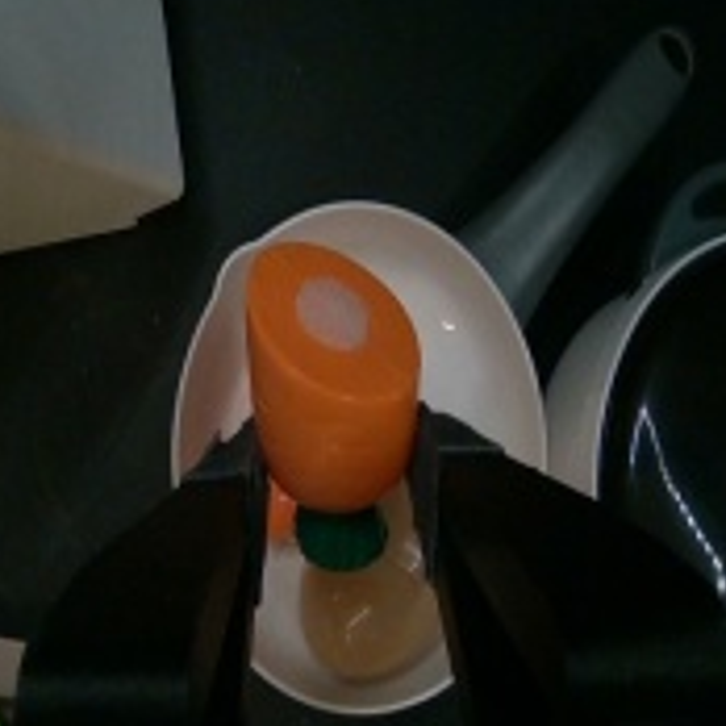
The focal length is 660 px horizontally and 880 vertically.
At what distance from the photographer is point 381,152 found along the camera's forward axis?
0.240m

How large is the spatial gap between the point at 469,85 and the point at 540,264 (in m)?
0.059

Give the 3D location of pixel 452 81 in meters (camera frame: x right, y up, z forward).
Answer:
(0.033, 0.079, 0.248)

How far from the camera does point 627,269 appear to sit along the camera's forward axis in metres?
0.259

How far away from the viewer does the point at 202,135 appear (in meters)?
0.228

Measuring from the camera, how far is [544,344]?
0.812ft

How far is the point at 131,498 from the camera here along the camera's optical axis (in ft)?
0.694

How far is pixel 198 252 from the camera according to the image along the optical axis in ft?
0.734

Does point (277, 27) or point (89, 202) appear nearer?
point (89, 202)

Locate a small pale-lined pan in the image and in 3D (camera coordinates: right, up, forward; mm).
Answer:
(473, 348), at (37, 4, 224)

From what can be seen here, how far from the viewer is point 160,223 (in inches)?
8.73

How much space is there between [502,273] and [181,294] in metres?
0.110

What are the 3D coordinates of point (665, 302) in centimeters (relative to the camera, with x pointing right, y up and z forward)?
(8.8, 1.3, 19.8)

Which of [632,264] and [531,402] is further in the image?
[632,264]

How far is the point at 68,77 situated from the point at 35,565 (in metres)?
0.116

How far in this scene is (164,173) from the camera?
0.639 ft

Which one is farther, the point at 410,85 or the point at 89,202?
the point at 410,85

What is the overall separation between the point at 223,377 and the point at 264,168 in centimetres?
6.0
